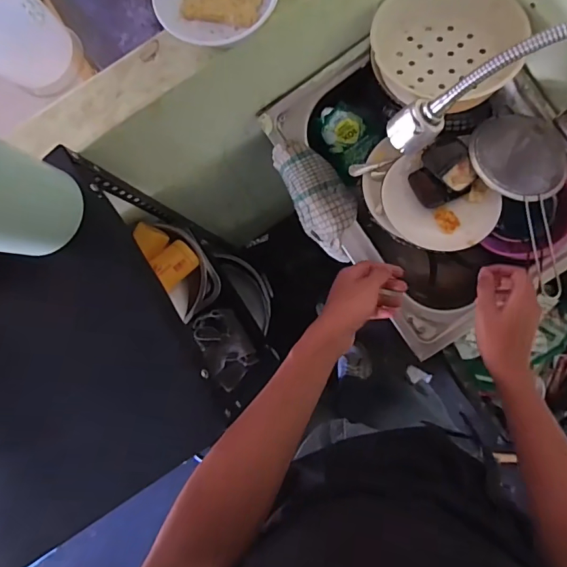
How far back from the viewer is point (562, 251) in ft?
2.28

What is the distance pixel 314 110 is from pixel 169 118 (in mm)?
254

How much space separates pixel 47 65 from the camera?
72.0 centimetres

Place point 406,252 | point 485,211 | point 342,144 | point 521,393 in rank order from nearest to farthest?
point 521,393, point 485,211, point 342,144, point 406,252

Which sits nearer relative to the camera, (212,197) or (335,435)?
(335,435)

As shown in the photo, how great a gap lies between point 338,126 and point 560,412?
738mm

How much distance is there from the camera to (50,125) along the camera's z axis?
1.921 feet

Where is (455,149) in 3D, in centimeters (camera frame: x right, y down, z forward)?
(27.1, -21.3, 67.5)

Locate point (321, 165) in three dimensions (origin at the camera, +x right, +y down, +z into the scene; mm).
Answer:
(65, -203, 742)

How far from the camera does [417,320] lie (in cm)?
74.3

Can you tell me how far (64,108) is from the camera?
59.1 cm

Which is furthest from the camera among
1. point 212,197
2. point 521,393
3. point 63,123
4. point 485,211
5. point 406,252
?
point 212,197

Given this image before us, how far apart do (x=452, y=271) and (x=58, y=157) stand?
652 millimetres

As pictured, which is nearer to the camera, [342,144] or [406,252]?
[342,144]

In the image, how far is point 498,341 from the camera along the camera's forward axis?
536 millimetres

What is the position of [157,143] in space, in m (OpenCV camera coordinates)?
(-0.194, -0.220, 0.681)

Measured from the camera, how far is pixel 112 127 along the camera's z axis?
1.873 feet

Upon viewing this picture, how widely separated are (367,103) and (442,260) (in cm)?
31.4

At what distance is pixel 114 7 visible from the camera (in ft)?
5.33

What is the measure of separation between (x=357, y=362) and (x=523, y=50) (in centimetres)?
113.5

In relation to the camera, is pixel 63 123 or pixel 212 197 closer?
pixel 63 123

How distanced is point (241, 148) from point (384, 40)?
32.4 centimetres

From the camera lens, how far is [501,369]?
0.52 meters
